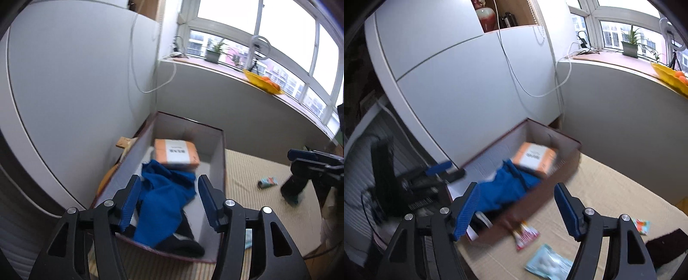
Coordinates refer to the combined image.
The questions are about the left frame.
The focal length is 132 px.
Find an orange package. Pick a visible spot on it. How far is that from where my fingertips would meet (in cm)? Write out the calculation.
Where the fingertips would meet: at (169, 177), depth ≈ 13.1 cm
Orange package: at (176, 154), depth ≈ 31.4 cm
Ahead = object depth - fingertip depth = 31.4 - 13.1 = 18.3 cm
Right of the fingertips ≈ 1.7 cm
Down from the fingertips ≈ -0.8 cm
Straight-line distance = √(ahead² + right² + down²) = √(18.3² + 1.7² + (-0.8)²) = 18.4 cm
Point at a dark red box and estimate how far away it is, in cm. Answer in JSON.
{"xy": [223, 151], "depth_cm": 27.1}
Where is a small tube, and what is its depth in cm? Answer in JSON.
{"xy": [267, 182], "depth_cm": 31.4}
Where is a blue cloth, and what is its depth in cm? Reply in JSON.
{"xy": [163, 202], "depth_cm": 20.5}
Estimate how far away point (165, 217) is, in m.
0.187
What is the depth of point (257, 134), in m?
0.666
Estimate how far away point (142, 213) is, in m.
0.191
